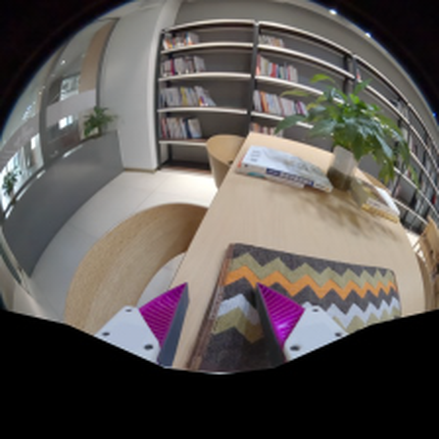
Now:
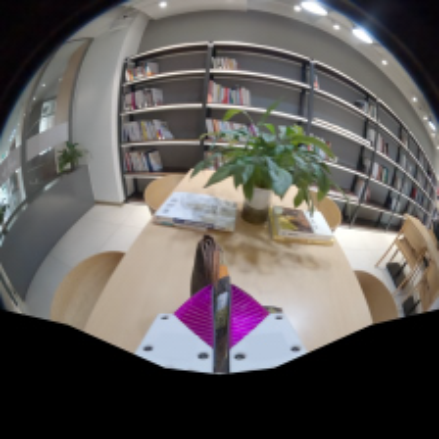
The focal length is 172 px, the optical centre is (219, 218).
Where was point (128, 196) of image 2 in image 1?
[161, 164]
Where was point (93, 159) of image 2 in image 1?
[124, 124]
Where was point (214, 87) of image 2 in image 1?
[262, 61]
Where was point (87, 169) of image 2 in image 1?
[116, 135]
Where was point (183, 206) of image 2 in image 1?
[270, 159]
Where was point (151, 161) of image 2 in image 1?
[190, 128]
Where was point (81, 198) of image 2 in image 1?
[108, 164]
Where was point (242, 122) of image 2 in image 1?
[290, 98]
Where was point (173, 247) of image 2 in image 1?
[276, 200]
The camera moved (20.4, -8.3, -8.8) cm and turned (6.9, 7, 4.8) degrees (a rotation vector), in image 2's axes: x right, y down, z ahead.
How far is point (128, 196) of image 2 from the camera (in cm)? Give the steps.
Same point in image 1: (161, 164)
Lens distortion: too large to triangulate
Estimated depth ≈ 217.9 cm
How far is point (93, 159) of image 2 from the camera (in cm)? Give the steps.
Same point in image 1: (124, 124)
Lens distortion: too large to triangulate
Estimated depth ≈ 172.4 cm
